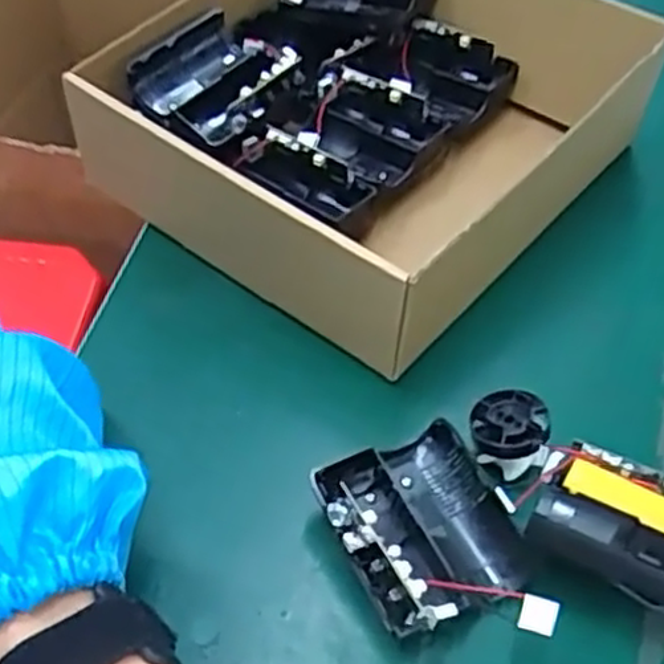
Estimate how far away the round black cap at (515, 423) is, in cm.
38.5
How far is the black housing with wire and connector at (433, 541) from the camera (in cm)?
36.0
